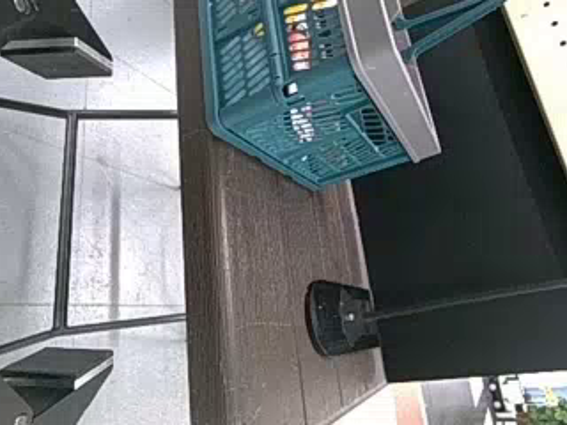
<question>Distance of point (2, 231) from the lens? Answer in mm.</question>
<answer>Point (2, 231) sits about 848 mm away.</answer>
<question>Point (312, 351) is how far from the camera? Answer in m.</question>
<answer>Roughly 0.341 m from the viewpoint.</answer>
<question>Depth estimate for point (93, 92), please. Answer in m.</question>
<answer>1.151 m from the camera.</answer>
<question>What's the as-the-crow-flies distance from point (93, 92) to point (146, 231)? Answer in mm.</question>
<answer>438 mm or so.</answer>
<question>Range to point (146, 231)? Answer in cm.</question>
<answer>Roughly 119.9 cm.</answer>
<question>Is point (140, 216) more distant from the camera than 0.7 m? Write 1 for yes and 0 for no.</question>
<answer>1</answer>
